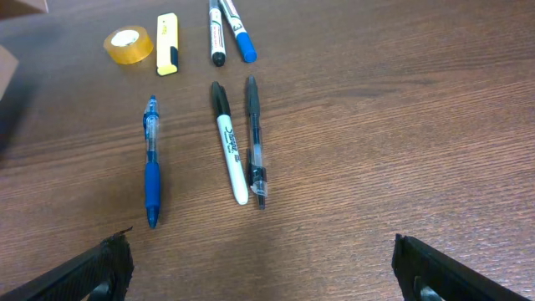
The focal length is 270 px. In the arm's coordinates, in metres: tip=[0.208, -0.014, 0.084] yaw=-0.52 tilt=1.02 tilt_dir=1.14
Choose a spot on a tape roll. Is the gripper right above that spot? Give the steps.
Tape roll: at (129, 46)
Where the gripper would land: (286, 285)
Gap right in the image: about -0.179 m
Gap up in the image: about 0.256 m
Image right, in the arm's axes = (cos(yaw), sin(yaw)) = (cos(-0.52), sin(-0.52)) = (0.868, -0.497)
Image up, in the arm's axes = (-sin(yaw), cos(yaw)) = (0.497, 0.868)
Move = gap right * image right + gap up * image up = -0.179 * (0.868, -0.497) + 0.256 * (0.497, 0.868) = (-0.028, 0.311) m
New position = tip + move = (0.208, -0.014) + (-0.028, 0.311) = (0.180, 0.297) m
Length of the move = sqrt((-0.028)^2 + 0.311^2) = 0.312 m
Lined up (within 0.02 m)? 0.312 >= 0.02, so no
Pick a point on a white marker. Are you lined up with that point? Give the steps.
White marker: at (221, 107)
Where the gripper would land: (286, 285)
Gap right in the image: about -0.055 m
Gap up in the image: about 0.151 m
Image right, in the arm's axes = (cos(yaw), sin(yaw)) = (cos(-0.52), sin(-0.52)) = (0.868, -0.497)
Image up, in the arm's axes = (-sin(yaw), cos(yaw)) = (0.497, 0.868)
Move = gap right * image right + gap up * image up = -0.055 * (0.868, -0.497) + 0.151 * (0.497, 0.868) = (0.027, 0.158) m
New position = tip + move = (0.208, -0.014) + (0.027, 0.158) = (0.235, 0.144) m
Length of the move = sqrt(0.027^2 + 0.158^2) = 0.160 m
Lined up (within 0.02 m)? 0.160 >= 0.02, so no
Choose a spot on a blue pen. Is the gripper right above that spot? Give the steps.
Blue pen: at (151, 117)
Where the gripper would land: (286, 285)
Gap right in the image: about -0.126 m
Gap up in the image: about 0.148 m
Image right, in the arm's axes = (cos(yaw), sin(yaw)) = (cos(-0.52), sin(-0.52)) = (0.868, -0.497)
Image up, in the arm's axes = (-sin(yaw), cos(yaw)) = (0.497, 0.868)
Move = gap right * image right + gap up * image up = -0.126 * (0.868, -0.497) + 0.148 * (0.497, 0.868) = (-0.036, 0.191) m
New position = tip + move = (0.208, -0.014) + (-0.036, 0.191) = (0.172, 0.177) m
Length of the move = sqrt((-0.036)^2 + 0.191^2) = 0.194 m
Lined up (within 0.02 m)? 0.194 >= 0.02, so no
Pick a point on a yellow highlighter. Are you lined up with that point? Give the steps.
Yellow highlighter: at (168, 20)
Where the gripper would land: (286, 285)
Gap right in the image: about -0.141 m
Gap up in the image: about 0.307 m
Image right, in the arm's axes = (cos(yaw), sin(yaw)) = (cos(-0.52), sin(-0.52)) = (0.868, -0.497)
Image up, in the arm's axes = (-sin(yaw), cos(yaw)) = (0.497, 0.868)
Move = gap right * image right + gap up * image up = -0.141 * (0.868, -0.497) + 0.307 * (0.497, 0.868) = (0.030, 0.337) m
New position = tip + move = (0.208, -0.014) + (0.030, 0.337) = (0.238, 0.323) m
Length of the move = sqrt(0.030^2 + 0.337^2) = 0.338 m
Lined up (within 0.02 m)? 0.338 >= 0.02, so no
